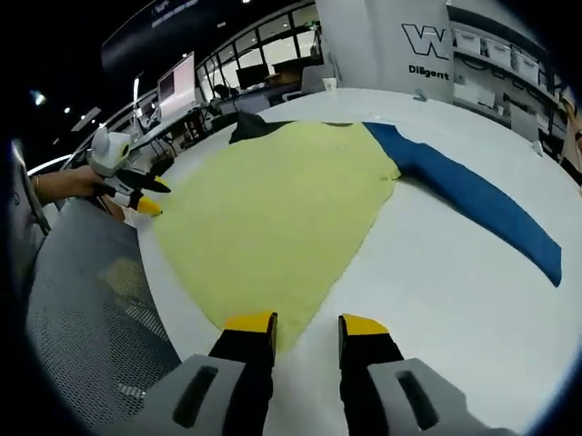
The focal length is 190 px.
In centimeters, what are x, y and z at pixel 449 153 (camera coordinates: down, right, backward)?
(-13.5, 27.4, -25.6)

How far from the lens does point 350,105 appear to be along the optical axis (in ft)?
1.784

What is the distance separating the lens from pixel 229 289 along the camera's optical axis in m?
0.158

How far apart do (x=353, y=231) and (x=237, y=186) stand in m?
0.184

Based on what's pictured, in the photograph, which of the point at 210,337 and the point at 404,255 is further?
the point at 404,255

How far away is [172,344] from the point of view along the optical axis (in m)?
0.126

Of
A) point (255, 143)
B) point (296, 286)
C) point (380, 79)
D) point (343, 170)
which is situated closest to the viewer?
point (296, 286)

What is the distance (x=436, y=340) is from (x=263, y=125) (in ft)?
1.736

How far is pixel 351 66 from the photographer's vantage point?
69.53 inches

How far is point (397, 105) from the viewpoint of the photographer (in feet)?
1.691

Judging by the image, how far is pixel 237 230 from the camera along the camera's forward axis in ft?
0.685

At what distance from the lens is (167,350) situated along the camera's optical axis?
12.2cm

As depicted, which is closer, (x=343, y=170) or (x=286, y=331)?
(x=286, y=331)

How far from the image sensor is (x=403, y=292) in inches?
5.07

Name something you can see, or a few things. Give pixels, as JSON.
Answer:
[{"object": "blue sleeve", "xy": [473, 204]}, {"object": "grey mesh chair", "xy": [82, 300]}]

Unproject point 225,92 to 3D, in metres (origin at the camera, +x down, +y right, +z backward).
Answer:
(-2.498, -1.377, -2.717)

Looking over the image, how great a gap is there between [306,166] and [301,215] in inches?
4.02

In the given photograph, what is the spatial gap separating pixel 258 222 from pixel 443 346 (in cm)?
21.2
